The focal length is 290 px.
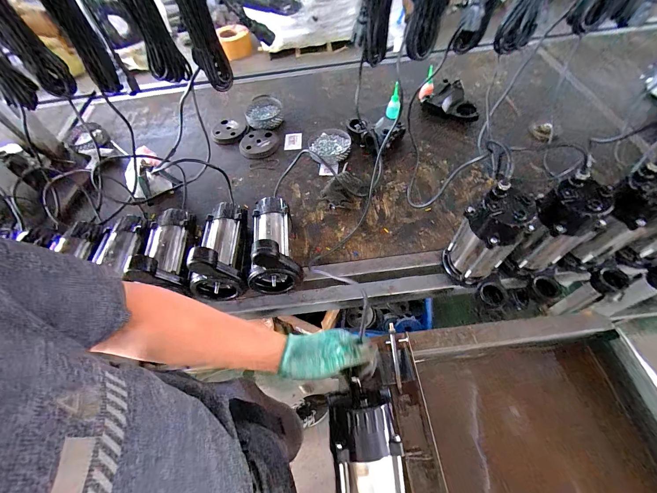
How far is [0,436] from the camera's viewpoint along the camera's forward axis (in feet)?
0.527

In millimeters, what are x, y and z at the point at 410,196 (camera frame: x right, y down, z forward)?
(232, -142, 823)

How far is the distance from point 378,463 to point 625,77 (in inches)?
70.96

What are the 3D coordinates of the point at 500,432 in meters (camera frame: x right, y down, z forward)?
(0.396, 0.429, 0.672)

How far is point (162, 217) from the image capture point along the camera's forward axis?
2.433 ft

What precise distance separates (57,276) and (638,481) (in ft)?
3.069

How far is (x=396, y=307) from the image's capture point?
1.342 m

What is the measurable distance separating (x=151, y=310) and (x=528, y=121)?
122.9 centimetres

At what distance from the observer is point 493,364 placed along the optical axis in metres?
0.721

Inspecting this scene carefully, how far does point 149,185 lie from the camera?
88.1 cm

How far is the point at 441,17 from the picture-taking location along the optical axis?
0.611 metres

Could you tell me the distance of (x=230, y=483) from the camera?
0.304 m

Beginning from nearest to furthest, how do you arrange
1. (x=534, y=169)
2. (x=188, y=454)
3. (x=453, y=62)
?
1. (x=188, y=454)
2. (x=534, y=169)
3. (x=453, y=62)

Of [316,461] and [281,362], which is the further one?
[316,461]

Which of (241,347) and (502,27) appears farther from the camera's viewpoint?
(502,27)

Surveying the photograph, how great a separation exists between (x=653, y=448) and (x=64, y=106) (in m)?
1.795

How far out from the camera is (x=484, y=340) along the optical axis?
0.595 meters

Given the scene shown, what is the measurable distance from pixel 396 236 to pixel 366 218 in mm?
95

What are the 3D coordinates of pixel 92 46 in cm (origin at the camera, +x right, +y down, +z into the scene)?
(-42.2, -35.8, 52.2)

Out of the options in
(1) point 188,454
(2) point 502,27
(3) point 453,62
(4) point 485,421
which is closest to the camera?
(1) point 188,454

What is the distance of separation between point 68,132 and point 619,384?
1.737 meters

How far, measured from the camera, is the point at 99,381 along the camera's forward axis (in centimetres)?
22.1

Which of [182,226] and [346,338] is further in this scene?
[182,226]
